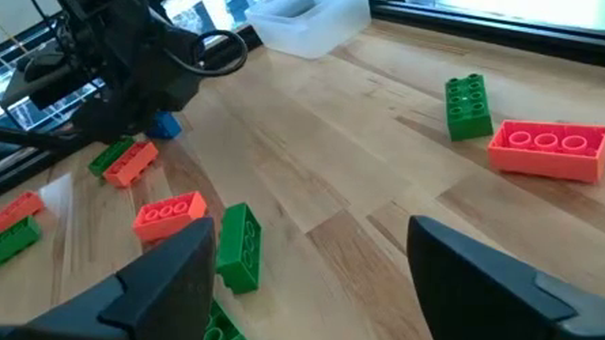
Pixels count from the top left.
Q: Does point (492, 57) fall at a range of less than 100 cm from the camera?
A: Yes
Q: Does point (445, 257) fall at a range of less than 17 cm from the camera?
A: Yes
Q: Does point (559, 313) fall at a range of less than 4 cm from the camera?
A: No
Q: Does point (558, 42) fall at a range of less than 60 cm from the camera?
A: Yes
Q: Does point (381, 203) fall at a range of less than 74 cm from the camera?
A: Yes
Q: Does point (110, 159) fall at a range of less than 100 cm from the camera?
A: Yes
